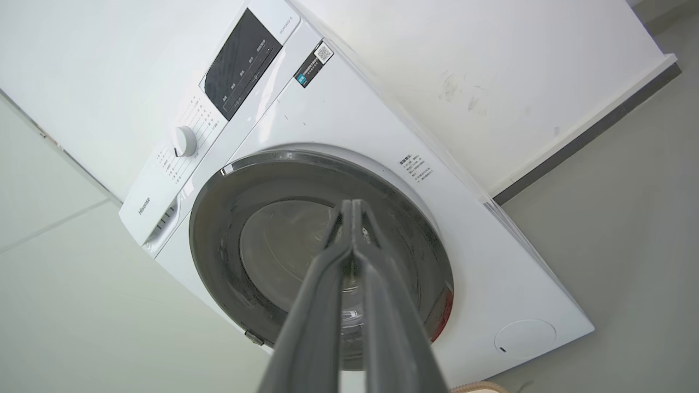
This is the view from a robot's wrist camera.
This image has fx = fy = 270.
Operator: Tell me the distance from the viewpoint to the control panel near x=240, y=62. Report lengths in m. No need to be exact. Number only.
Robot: 0.41
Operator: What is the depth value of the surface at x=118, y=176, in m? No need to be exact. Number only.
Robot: 1.28
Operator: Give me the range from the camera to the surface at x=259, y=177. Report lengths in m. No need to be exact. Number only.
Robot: 0.41
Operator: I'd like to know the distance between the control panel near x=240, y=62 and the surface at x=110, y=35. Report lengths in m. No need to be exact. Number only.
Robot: 1.08
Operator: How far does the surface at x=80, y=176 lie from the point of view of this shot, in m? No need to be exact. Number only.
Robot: 1.26
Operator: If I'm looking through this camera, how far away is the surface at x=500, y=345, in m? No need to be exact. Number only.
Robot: 0.53
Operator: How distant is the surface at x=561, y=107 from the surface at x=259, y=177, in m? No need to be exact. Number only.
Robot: 0.98
